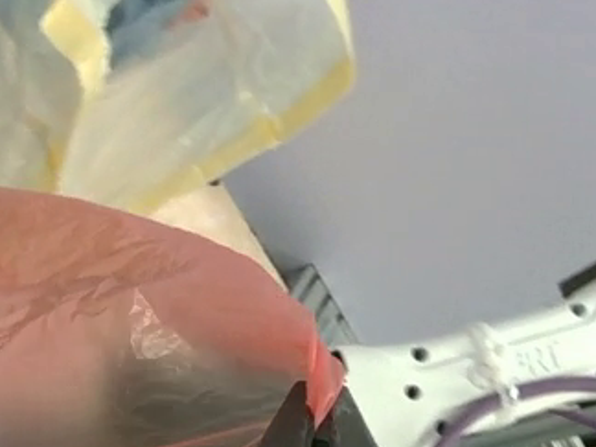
The z-distance from the camera to the point at <298, 177> is 92.0 centimetres.
A straight line from the point at <133, 309> to the point at <298, 177> would be 74.6 centimetres long.
From the viewpoint of this photo, the point at <422, 194> is 88.2 centimetres away.
The 3D distance between the point at <396, 396> and the point at <486, 210> comes to 53.1 centimetres.
From the lens, the point at <396, 396> is about 37.1 centimetres away.
For the point at <133, 309> versus the point at <486, 210>, closer to the camera is the point at <133, 309>.
